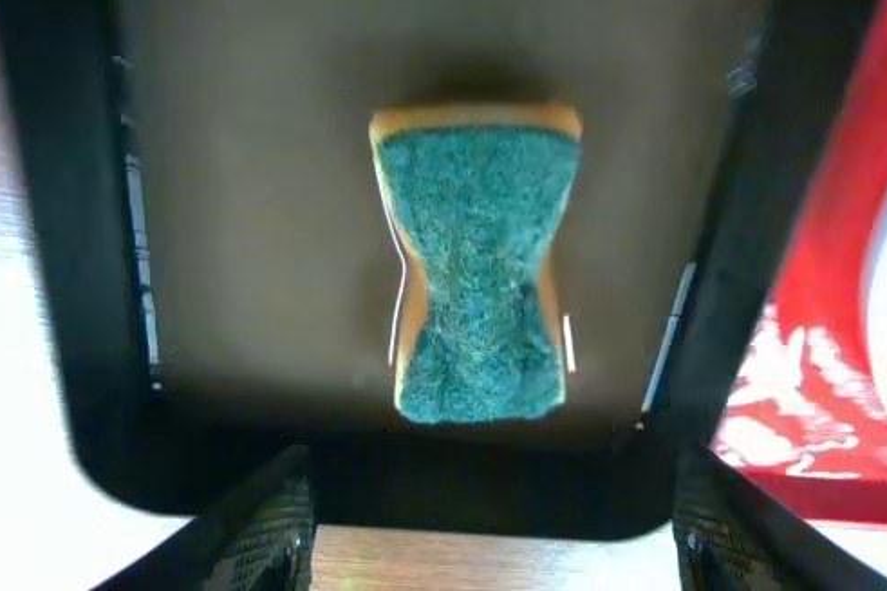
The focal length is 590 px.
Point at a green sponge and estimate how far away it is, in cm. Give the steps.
Pixel: (476, 266)
Opposite edges: (473, 101), (496, 420)
Apparent size = sqrt((496 - 473)^2 + (420 - 101)^2) = 320 px
Physical size ≈ 9.5 cm
Distance from the camera = focal length * physical size / apparent size = 590 * 9.5 / 320 = 17.5 cm
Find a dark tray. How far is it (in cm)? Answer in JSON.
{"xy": [246, 178], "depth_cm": 17.4}
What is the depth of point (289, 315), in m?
0.194
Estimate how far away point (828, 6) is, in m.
0.145
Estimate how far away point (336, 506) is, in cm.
19.3
